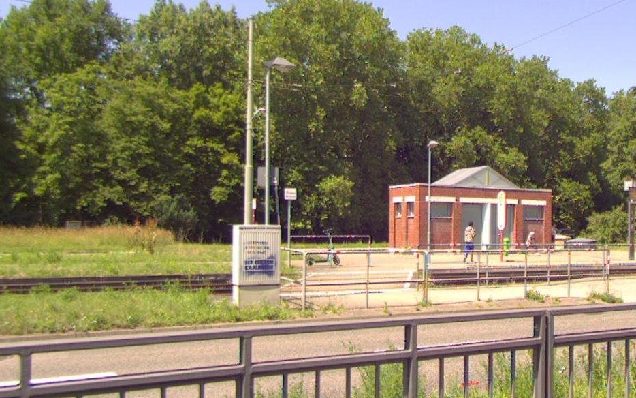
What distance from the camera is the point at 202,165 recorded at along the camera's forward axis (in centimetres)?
5389

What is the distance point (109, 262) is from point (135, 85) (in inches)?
1307

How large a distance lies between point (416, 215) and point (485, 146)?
135 feet

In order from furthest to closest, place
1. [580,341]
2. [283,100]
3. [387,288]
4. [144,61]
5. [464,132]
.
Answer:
[464,132] → [144,61] → [283,100] → [387,288] → [580,341]

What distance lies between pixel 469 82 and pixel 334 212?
23181mm

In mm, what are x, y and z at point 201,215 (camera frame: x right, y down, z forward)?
(-8642, 1180, 52611)

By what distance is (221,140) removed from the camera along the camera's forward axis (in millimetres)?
54057

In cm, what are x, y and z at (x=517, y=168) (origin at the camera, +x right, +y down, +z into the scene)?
(2130, -316, 6972)

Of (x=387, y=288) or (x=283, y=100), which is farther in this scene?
(x=283, y=100)

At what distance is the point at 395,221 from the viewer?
34.2 m

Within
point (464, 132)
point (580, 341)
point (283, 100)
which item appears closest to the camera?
point (580, 341)

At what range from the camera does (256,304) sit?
1138 cm

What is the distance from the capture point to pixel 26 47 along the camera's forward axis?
215 ft

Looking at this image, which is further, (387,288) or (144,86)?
(144,86)

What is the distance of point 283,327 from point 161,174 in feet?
138

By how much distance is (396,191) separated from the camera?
33874mm

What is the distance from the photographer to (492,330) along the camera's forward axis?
989cm

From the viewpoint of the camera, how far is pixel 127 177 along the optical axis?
48679 millimetres

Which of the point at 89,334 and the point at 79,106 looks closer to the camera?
the point at 89,334

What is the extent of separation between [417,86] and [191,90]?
23.8 m

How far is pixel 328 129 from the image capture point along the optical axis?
64442 millimetres

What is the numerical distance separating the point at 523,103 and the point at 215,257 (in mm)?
54482

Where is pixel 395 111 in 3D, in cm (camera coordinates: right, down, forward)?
(759, -812, 6447)
